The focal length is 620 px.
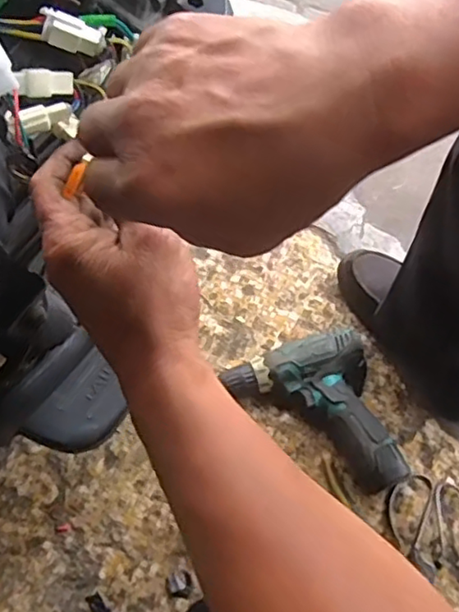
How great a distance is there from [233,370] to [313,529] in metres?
0.52

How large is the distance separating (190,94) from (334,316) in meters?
0.68

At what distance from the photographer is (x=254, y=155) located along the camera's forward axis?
0.21m

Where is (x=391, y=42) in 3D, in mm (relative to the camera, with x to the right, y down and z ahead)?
(54, -88, 197)

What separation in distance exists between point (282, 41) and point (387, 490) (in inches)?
25.09

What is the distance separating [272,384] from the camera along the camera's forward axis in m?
0.77

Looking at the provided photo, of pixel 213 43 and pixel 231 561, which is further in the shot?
pixel 231 561

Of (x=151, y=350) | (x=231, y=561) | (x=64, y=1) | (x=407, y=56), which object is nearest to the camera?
(x=407, y=56)

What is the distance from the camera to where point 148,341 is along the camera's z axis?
296mm

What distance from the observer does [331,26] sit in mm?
207

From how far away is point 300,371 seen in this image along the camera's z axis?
0.77 m

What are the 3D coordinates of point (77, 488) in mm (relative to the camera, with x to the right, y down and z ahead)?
(-179, 209, 745)

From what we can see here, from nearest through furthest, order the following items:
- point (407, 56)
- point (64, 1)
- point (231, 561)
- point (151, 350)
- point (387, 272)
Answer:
point (407, 56) < point (231, 561) < point (151, 350) < point (64, 1) < point (387, 272)

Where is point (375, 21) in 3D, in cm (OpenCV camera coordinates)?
(5.0, -9.7, 20.1)

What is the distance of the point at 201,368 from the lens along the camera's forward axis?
30.4cm

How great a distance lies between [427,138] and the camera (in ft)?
0.69

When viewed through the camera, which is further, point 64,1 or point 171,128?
point 64,1

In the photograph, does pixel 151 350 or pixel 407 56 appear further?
pixel 151 350

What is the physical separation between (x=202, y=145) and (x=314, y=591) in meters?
0.17

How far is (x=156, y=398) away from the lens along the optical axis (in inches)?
11.56

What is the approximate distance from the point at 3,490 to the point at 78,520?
95mm

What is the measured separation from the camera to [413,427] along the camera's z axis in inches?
31.12

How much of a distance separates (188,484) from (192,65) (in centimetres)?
17.9
